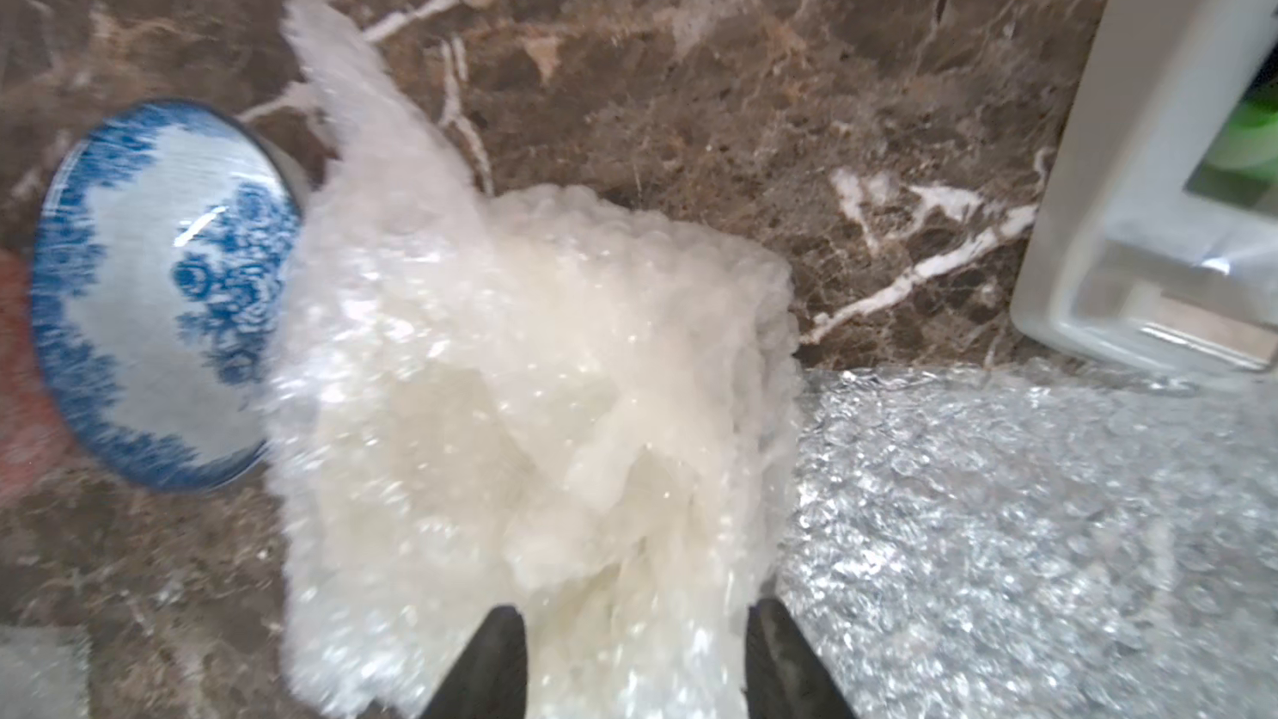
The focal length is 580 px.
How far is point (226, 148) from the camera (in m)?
0.20
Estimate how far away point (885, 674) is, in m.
0.18
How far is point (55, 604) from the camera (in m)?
0.28
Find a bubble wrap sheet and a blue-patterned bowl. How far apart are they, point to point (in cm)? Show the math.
Bubble wrap sheet: at (1122, 597), depth ≈ 16.6 cm
Blue-patterned bowl: at (170, 217), depth ≈ 21.6 cm
Gap across the image ≈ 33.3 cm
Depth gap = 21.6 − 16.6 = 5.0 cm
Distance = √(gap across the image² + depth gap²) = √(33.3² + 5.0²) = 33.7 cm
